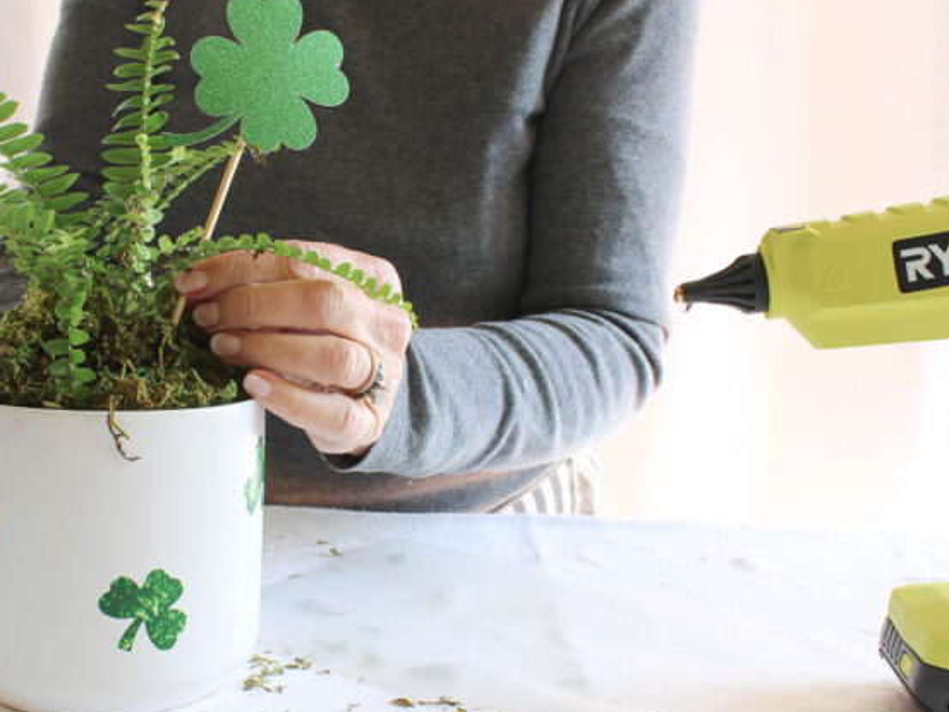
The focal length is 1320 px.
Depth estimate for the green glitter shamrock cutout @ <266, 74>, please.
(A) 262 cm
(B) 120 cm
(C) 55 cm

(C)

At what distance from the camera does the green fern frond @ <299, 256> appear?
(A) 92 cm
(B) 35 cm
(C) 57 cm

(C)

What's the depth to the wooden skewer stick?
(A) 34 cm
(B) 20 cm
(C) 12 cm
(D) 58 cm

(D)

